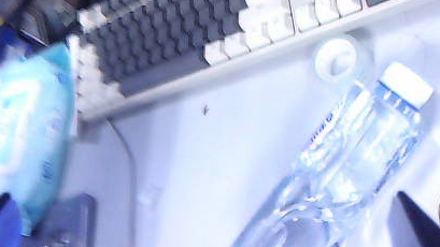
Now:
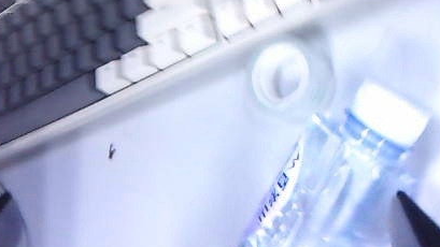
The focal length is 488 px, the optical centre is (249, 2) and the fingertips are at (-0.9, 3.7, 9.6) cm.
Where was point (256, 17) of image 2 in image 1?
[324, 19]
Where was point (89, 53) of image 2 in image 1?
[201, 34]
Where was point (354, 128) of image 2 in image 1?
[382, 91]
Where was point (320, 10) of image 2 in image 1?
[368, 16]
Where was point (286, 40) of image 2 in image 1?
[343, 37]
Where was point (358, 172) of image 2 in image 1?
[381, 117]
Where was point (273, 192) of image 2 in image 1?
[322, 124]
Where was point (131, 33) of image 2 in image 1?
[233, 23]
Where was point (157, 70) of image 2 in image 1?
[249, 50]
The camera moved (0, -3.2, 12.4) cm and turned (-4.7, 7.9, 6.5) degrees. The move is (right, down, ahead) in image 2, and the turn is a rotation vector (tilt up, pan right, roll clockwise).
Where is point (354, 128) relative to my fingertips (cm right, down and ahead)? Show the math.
Match in image 1: (382, 91)
Lens distortion: small
With the camera's turn undone = (382, 91) rotated by (4.7, -7.9, -6.5) degrees = (318, 37)
Disparity in y = 37 - 128 = -91 px
Pixels from centre = 37 - 2 = 35 px
Depth = (focal length × move down - pixels from centre × move ahead) / disparity = (488 × (-3.2) - 35 × 12.4) / (-91) = (-1561.6 - 434) / (-91) = -1995.6 / (-91) = 21.9 cm
Right of the camera = (x - centre x) × depth / focal length = (354 - 249) × 21.9 / 488 = 4.7 cm
Down from the camera = (y - centre y) × depth / focal length = (128 - 2) × 21.9 / 488 = 5.7 cm
Offset = (right, down, depth) - fingertips = (4.7, 5.7, 21.9) - (-0.9, 3.7, 9.6) = (5.6, 2.0, 12.3) cm
Is that point where the fingertips would close? no
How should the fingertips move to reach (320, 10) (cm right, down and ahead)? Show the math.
Match in image 1: (368, 16)
Lens distortion: small
With the camera's turn undone = (368, 16) rotated by (4.7, -7.9, -6.5) degrees = (297, -33)
Disparity in y = -33 - 10 = -43 px
Pixels from centre = -33 - 2 = -35 px
Depth = (focal length × move down - pixels from centre × move ahead) / disparity = (488 × (-3.2) - (-35) × 12.4) / (-43) = (-1561.6 - (-434)) / (-43) = -1127.6 / (-43) = 26.2 cm
Right of the camera = (x - centre x) × depth / focal length = (320 - 249) × 26.2 / 488 = 3.8 cm
Down from the camera = (y - centre y) × depth / focal length = (10 - 2) × 26.2 / 488 = 0.4 cm
Offset = (right, down, depth) - fingertips = (3.8, 0.4, 26.2) - (-0.9, 3.7, 9.6) = (4.7, -3.3, 16.6) cm
Is that point where the fingertips would close? no
